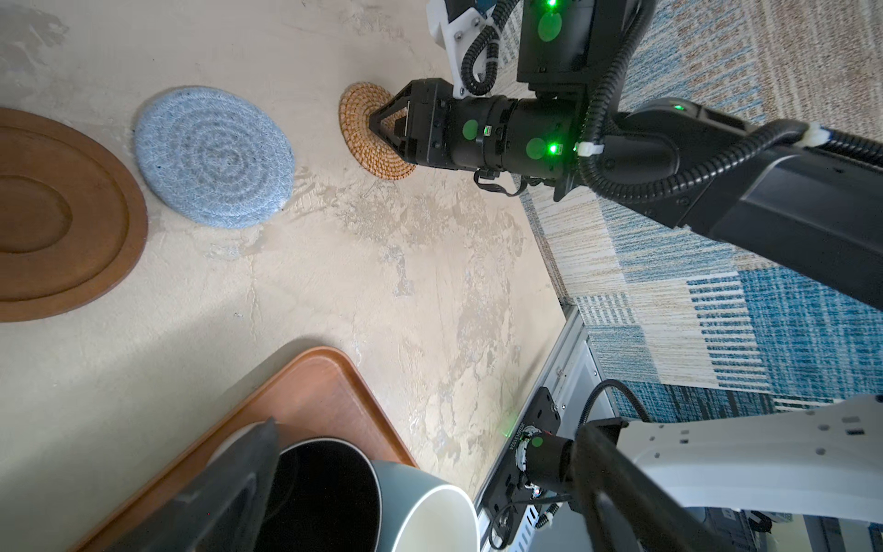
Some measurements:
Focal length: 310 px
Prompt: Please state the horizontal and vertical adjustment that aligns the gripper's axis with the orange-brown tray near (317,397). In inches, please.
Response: 3.5 in left / 4.9 in down

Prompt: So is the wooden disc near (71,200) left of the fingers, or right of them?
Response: left

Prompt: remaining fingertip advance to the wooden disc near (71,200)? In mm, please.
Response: 122 mm

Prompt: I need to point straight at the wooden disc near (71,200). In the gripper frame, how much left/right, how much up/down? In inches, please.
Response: 8.2 in left / 1.5 in up

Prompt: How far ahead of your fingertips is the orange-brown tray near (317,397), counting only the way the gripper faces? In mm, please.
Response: 128 mm

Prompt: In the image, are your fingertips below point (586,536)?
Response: no

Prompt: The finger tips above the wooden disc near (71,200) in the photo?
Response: no

